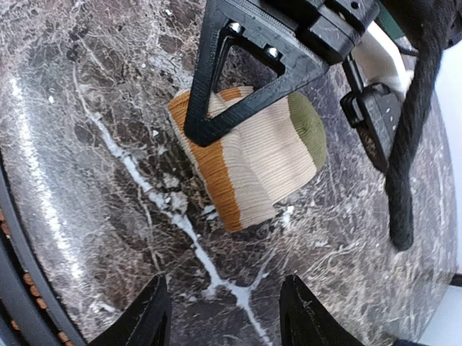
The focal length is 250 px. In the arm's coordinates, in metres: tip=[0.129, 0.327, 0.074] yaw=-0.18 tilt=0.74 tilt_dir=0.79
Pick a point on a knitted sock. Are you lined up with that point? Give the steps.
Knitted sock: pixel (273, 153)
Where the gripper would land if lowered straight down: (180, 267)
Offset right in the picture ≈ 0.059 m
Offset up in the picture ≈ 0.075 m
Picture right, in the arm's axes = (cos(yaw), sin(yaw)) = (cos(-0.18), sin(-0.18)) = (0.984, -0.179)
Picture up, in the arm's axes = (-sin(yaw), cos(yaw)) = (0.179, 0.984)
Move = offset right · picture right + offset up · picture up = 0.059 · (0.984, -0.179) + 0.075 · (0.179, 0.984) = (0.071, 0.063) m
New position = tip + move = (0.129, 0.327) + (0.071, 0.063) = (0.200, 0.390) m
Length of the move = √(0.071² + 0.063²) = 0.095 m
Lined up (within 0.02 m)? 0.095 ≥ 0.02, so no
